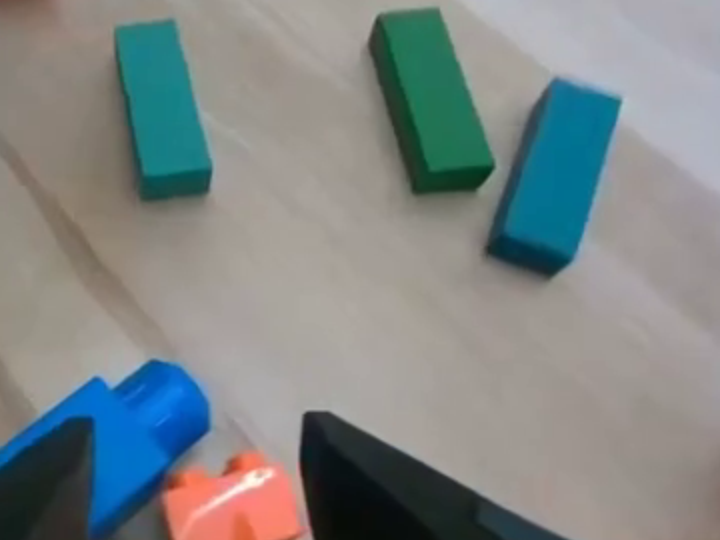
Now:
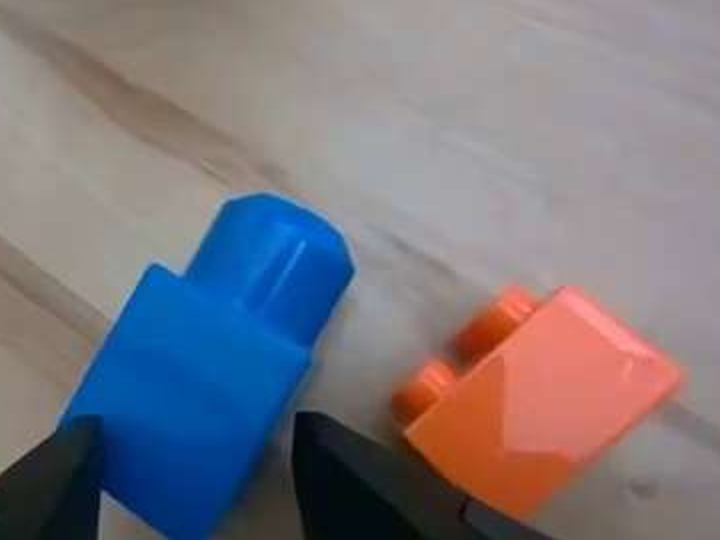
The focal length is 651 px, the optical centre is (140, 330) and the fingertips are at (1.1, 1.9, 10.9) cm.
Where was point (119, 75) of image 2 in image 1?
[95, 253]
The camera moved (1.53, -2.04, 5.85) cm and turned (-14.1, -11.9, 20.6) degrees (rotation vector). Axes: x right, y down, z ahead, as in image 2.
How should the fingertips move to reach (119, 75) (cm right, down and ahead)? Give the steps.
Same point in image 1: (95, 253)
Lens distortion: small
Corrected for the turn = (95, 253) rotated by (14.1, 11.9, -20.6) degrees = (174, 82)
Shift in x = 174 - 119 = 55 px
Pixels from centre = 174 - 140 = 34 px
Depth = (focal length * move right - pixels from centre * move ahead) / shift = (651 * 1.53 - 34 * 5.85) / 55 = (996.03 - 198.9) / 55 = 797.13 / 55 = 14.5 cm
Right of the camera = (x - centre x) * depth / focal length = (119 - 140) * 14.5 / 651 = -0.5 cm
Down from the camera = (y - centre y) * depth / focal length = (75 - 330) * 14.5 / 651 = -5.7 cm
From the fingertips = (right, down, depth) - fingertips = (-0.5, -5.7, 14.5) - (1.1, 1.9, 10.9) = (-1.6, -7.6, 3.6) cm
Between the fingers? no
